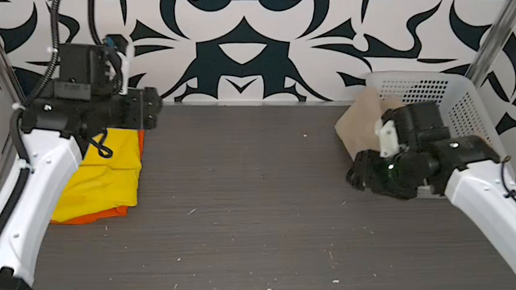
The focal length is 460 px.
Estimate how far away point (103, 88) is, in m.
0.720
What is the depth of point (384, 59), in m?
1.185
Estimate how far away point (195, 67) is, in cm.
119.4
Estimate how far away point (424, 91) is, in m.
1.199
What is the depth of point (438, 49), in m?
1.166
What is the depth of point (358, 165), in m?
0.787
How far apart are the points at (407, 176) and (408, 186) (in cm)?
3.9
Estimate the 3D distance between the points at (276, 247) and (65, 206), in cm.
45.9
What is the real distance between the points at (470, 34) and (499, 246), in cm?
77.9
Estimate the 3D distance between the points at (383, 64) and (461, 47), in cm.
18.9
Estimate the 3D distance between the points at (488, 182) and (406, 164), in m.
0.149
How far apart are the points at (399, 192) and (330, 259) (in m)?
0.255
